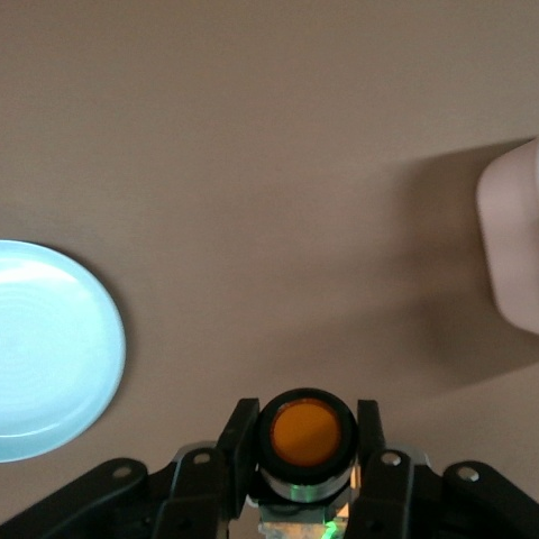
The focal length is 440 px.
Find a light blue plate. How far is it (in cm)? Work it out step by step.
Pixel: (46, 326)
Edges: (47, 248), (47, 450)
Apparent span = 450 - 248 = 202 px
Real span ≈ 17.3 cm
Depth = focal length × real span / apparent span = 440 × 17.3 / 202 = 37.7 cm
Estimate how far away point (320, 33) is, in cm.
43.2
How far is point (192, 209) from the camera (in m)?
0.407
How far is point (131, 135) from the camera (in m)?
0.392
